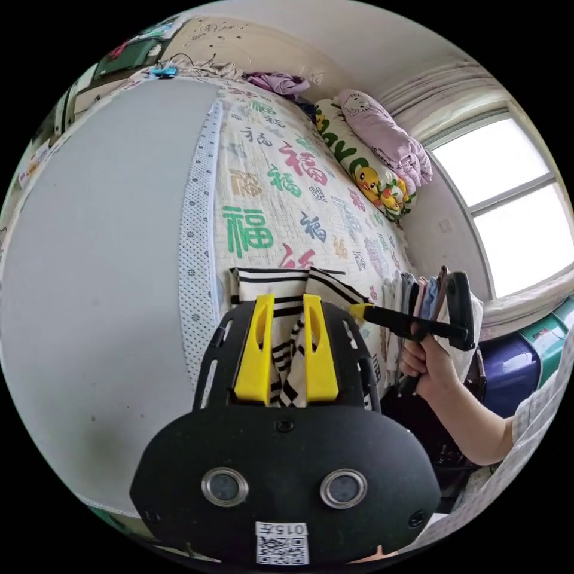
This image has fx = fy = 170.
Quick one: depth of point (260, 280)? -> 10.4 inches.
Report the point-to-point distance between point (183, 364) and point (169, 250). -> 5.8 inches.
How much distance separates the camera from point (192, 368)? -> 6.7 inches.
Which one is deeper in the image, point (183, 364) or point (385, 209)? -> Point (385, 209).
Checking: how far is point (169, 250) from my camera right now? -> 7.4 inches.
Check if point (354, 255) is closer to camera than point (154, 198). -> No.
